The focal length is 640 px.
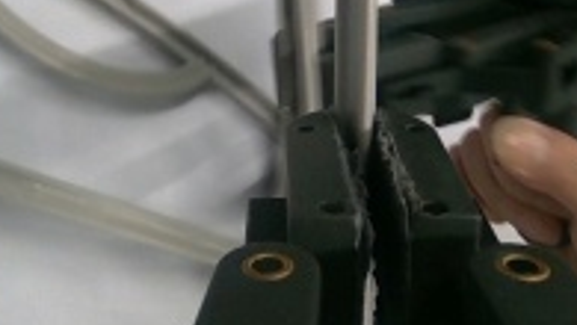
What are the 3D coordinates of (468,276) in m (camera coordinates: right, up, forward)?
(0.021, -0.013, 0.074)

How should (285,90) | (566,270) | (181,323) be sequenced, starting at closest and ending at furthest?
(566,270) < (285,90) < (181,323)

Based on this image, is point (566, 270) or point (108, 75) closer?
point (566, 270)

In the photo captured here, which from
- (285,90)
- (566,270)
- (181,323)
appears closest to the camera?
(566,270)

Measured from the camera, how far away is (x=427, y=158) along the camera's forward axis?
9.3 centimetres

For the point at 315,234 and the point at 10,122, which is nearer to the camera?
the point at 315,234

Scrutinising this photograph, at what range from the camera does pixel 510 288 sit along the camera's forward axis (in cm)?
7.0

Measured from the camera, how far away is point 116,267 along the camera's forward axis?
0.220m

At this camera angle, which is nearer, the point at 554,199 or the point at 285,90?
the point at 285,90

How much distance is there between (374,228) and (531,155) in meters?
0.139

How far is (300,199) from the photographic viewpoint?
0.276 ft

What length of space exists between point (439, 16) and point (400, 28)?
0.055 ft

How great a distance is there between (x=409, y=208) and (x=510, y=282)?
0.050ft

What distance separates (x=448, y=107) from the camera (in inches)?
7.94

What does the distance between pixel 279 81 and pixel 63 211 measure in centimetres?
8.2

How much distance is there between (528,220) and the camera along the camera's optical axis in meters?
0.252

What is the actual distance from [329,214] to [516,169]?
153mm

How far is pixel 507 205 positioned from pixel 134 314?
14.5 cm

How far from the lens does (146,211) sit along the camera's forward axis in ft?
0.772

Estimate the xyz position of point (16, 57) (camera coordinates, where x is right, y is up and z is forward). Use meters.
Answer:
(-0.092, 0.036, 0.218)

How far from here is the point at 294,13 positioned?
0.630 feet

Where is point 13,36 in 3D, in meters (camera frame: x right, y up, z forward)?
(-0.092, 0.042, 0.214)

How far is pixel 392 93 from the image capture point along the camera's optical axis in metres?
0.187
